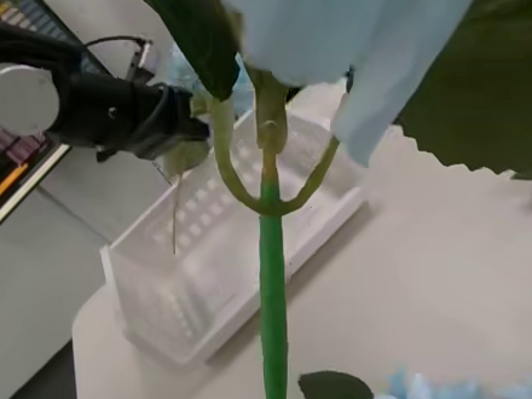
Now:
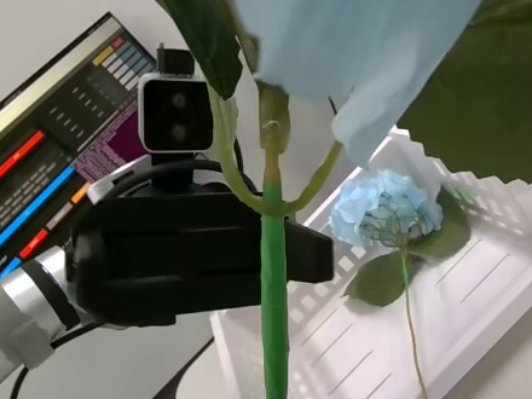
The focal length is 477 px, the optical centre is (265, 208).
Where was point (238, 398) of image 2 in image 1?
[116, 305]
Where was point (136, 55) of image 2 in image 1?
[39, 9]
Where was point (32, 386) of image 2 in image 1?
out of view
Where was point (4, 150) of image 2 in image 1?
out of view
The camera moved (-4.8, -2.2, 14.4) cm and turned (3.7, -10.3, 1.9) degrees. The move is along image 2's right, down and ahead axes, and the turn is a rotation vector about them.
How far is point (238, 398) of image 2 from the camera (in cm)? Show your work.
Same point in image 1: (116, 305)
Lens distortion: small
With the camera's turn undone = (116, 305) rotated by (-3.7, 10.3, -1.9) degrees = (208, 337)
Shift in y = 337 - 398 = -61 px
Pixels from centre = 337 - 208 = 129 px
Depth = (focal length * move down - pixels from centre * move ahead) / shift = (477 * (-2.2) - 129 * 14.4) / (-61) = (-1049.4 - 1857.6) / (-61) = -2907 / (-61) = 47.7 cm
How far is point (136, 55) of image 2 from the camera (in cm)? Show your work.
Same point in image 1: (39, 9)
Lens distortion: small
With the camera's turn undone = (39, 9) rotated by (-3.7, 10.3, -1.9) degrees = (135, 61)
Shift in y = 61 - 55 = 6 px, too small to triangulate
Estimated depth ≈ 190.6 cm
